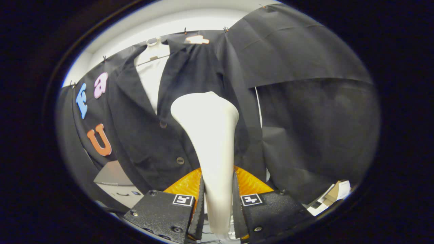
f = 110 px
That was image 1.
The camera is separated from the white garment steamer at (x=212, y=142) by 12.1 cm.
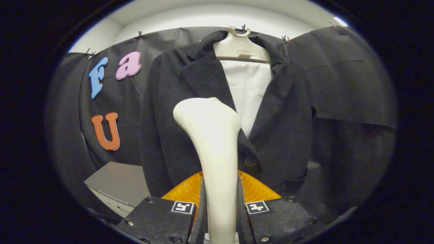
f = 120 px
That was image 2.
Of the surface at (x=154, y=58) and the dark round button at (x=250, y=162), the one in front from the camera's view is the dark round button at (x=250, y=162).
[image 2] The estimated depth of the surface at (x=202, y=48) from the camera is 18.5 cm.
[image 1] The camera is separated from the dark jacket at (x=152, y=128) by 24.3 cm.
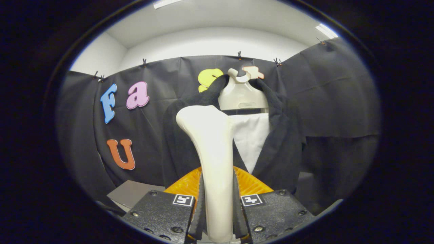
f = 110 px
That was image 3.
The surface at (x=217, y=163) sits 11.2 cm from the camera.
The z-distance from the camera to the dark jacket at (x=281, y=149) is 23.5 cm.
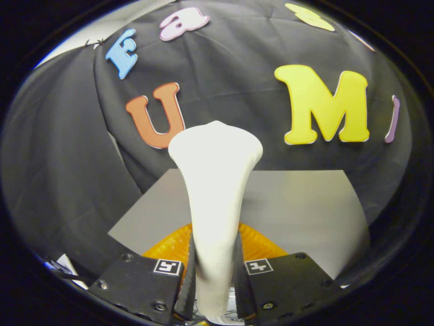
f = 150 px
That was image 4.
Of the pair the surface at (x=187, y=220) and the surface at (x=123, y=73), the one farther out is the surface at (x=123, y=73).
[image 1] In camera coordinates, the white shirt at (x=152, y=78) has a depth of 23.6 cm.
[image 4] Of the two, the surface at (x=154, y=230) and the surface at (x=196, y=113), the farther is the surface at (x=196, y=113).
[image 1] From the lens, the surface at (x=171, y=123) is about 26.2 cm away.
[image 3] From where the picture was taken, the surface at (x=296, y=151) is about 24.3 cm away.
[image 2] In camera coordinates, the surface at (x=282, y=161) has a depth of 21.4 cm.
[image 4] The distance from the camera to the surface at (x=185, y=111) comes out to 46.0 cm.
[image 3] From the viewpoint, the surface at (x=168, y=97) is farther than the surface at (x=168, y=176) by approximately 41.0 cm.
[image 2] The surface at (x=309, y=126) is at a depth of 22.2 cm.
